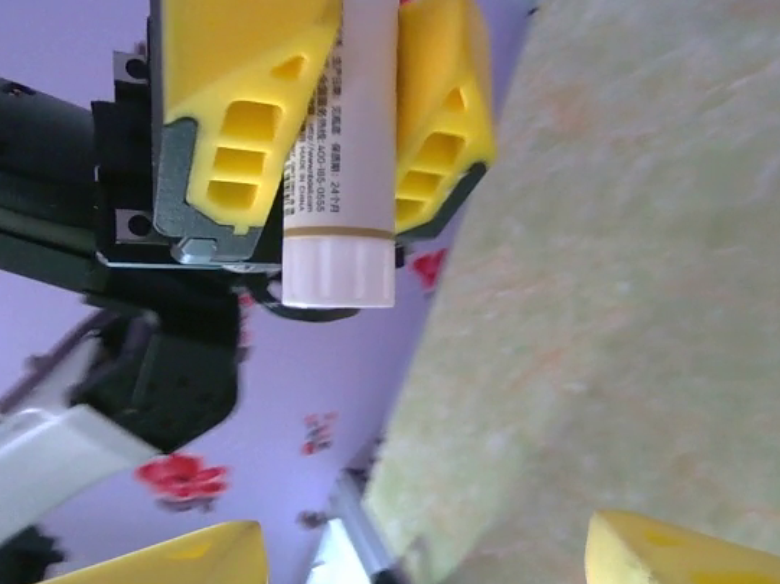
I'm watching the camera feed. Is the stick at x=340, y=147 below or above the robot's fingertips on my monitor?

In the photo, the stick at x=340, y=147 is above the robot's fingertips.

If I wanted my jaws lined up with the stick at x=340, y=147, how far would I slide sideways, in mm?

I need to move sideways to line up with the stick at x=340, y=147, and the move is 17 mm left.

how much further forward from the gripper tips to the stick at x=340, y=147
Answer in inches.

The approach depth from the fingertips to the stick at x=340, y=147 is about 1.9 in.

